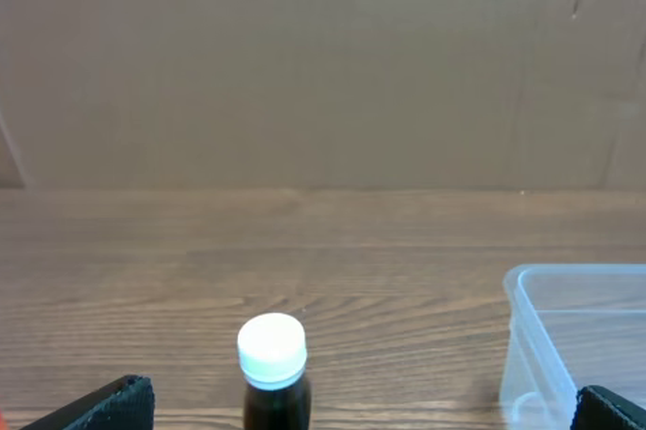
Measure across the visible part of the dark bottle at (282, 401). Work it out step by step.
Physical size ≈ 2.9 cm
Endpoints: (245, 404), (310, 399)
Size in pixels = √((310 - 245)² + (404 - 399)²) = 65 px
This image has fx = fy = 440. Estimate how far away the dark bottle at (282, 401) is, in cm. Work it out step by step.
Distance from the camera = focal length · physical size / size in pixels = 440 · 2.9 / 65 = 19.6 cm
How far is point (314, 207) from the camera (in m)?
0.566
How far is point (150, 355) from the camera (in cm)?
33.5
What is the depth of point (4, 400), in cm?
29.6
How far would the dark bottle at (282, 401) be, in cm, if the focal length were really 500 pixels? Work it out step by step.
Distance from the camera = focal length · physical size / size in pixels = 500 · 2.9 / 65 = 22.3 cm
